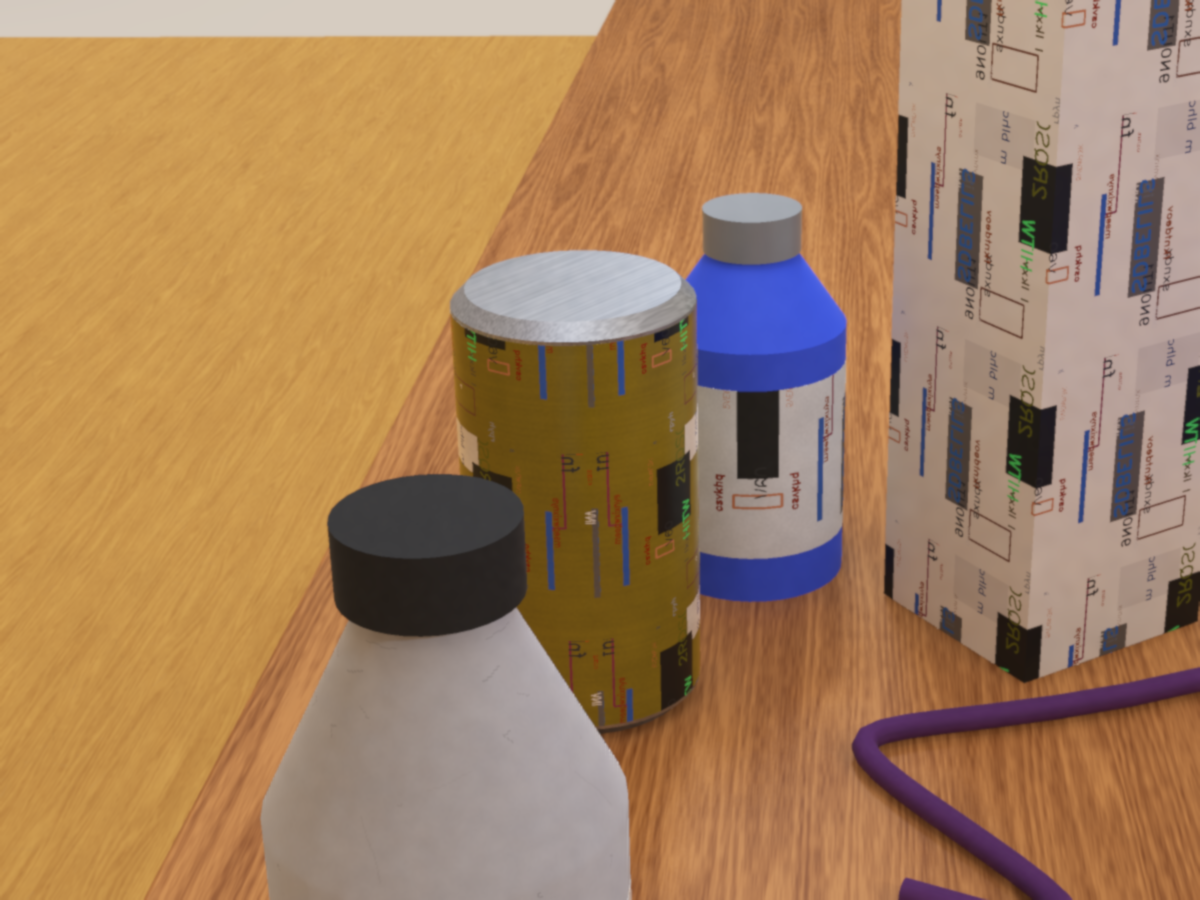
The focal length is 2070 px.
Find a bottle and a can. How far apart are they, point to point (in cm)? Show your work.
Bottle: at (766, 405), depth ≈ 61.6 cm
Can: at (592, 463), depth ≈ 53.6 cm
Difference in the image plane ≈ 5.4 cm
Depth difference = 61.6 - 53.6 = 8.0 cm
Total distance = √(difference in the image plane² + depth difference²) = √(5.4² + 8.0²) = 9.7 cm
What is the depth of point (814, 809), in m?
0.537
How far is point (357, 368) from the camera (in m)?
2.983
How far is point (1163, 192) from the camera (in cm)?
55.3
